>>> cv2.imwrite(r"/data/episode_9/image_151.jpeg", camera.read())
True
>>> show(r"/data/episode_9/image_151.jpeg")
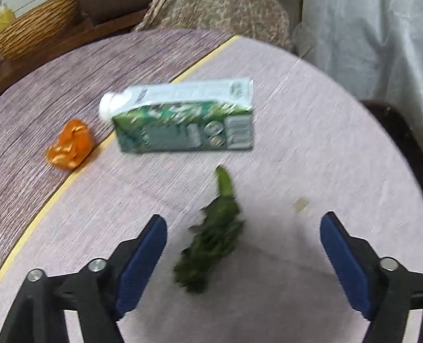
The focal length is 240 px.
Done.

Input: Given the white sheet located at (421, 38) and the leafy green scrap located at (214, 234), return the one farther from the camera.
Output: white sheet
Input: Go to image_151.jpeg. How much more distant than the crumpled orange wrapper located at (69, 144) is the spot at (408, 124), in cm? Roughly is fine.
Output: 19
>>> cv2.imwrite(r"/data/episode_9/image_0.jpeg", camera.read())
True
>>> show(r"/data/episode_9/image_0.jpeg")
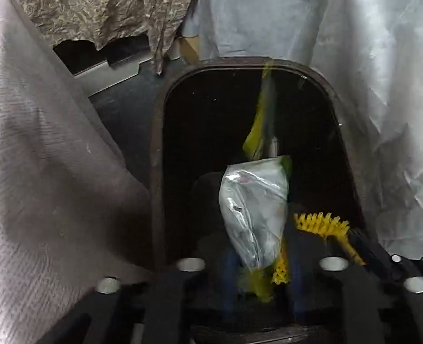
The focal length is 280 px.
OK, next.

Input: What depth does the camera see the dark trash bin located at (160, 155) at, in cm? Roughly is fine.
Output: 26
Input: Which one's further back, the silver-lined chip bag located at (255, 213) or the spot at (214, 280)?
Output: silver-lined chip bag located at (255, 213)
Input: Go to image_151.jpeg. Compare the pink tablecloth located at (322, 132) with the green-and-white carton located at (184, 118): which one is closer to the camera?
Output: green-and-white carton
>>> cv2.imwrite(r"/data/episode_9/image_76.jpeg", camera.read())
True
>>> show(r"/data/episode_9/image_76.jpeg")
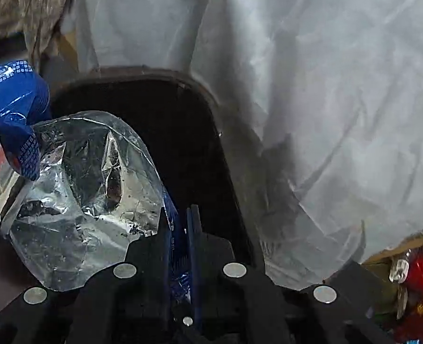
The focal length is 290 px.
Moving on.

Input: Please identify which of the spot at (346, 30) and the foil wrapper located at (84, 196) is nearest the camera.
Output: foil wrapper located at (84, 196)
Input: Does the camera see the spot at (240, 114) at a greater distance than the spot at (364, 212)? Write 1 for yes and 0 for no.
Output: 1
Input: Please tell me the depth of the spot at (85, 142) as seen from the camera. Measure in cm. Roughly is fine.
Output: 12
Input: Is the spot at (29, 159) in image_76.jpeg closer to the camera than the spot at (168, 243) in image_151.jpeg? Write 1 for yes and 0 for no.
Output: 1
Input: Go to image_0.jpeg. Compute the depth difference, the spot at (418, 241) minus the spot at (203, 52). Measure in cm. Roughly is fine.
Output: -38
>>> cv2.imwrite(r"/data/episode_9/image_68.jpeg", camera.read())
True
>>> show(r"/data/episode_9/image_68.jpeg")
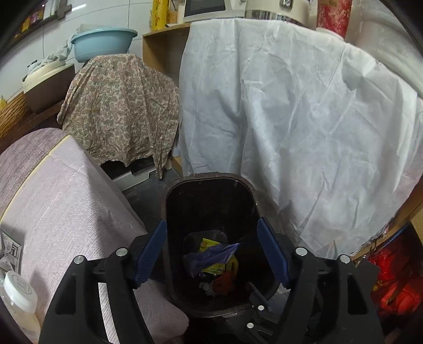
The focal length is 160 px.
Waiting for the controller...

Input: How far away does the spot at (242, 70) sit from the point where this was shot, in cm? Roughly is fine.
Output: 31
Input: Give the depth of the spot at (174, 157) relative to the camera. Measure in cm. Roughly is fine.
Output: 100
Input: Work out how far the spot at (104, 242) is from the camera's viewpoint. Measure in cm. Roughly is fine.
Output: 11
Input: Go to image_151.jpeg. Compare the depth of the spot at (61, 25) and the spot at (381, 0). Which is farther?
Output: spot at (61, 25)
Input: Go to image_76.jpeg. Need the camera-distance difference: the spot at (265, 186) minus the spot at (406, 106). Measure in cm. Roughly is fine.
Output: 17
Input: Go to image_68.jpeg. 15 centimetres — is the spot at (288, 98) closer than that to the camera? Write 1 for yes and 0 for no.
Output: 0
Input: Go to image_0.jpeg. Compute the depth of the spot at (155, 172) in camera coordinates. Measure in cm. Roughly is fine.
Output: 26
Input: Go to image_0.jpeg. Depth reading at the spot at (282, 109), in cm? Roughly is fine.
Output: 36
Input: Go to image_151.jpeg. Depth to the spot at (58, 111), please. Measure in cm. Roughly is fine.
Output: 28
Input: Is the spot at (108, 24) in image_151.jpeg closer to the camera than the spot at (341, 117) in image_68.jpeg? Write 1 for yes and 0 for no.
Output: 0
